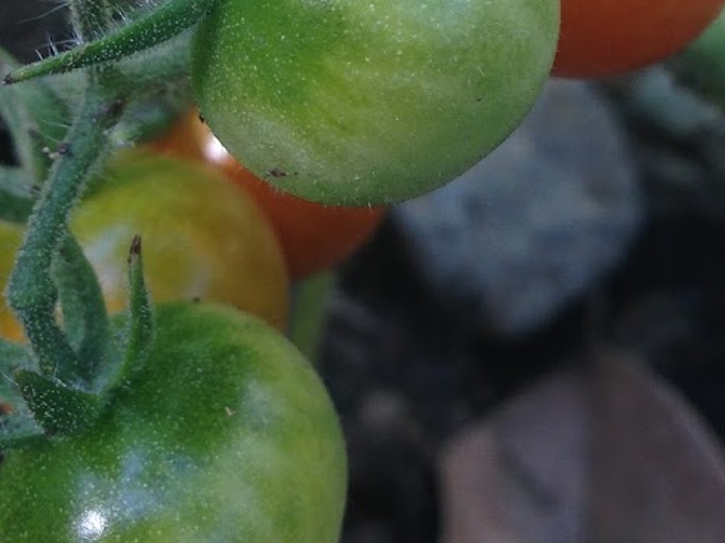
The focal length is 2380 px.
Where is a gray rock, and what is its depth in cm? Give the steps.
Pixel: (533, 216)
Edges: (449, 305), (620, 120)
Span in pixels = sqrt((620 - 449)**2 + (305 - 120)**2) = 252 px
Physical span ~ 2.7 cm
Depth = focal length * physical span / span in pixels = 2380 * 2.7 / 252 = 25.5 cm
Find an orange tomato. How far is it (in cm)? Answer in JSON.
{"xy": [167, 230], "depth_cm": 16.8}
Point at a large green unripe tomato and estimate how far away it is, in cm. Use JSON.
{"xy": [173, 512], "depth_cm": 15.2}
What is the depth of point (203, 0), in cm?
14.8
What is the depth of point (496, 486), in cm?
23.9
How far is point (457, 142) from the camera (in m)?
0.146
